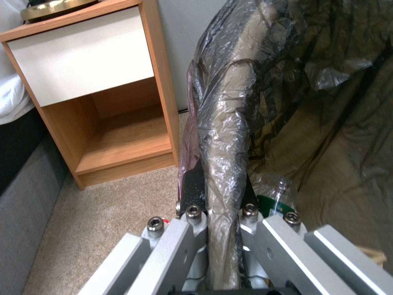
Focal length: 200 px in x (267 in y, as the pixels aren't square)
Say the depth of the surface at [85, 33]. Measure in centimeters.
49.3 cm.
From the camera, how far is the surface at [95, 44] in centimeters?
50.9 cm.
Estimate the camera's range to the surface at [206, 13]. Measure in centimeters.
77.4 cm.
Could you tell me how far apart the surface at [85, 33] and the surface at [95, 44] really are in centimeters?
2.7 cm.
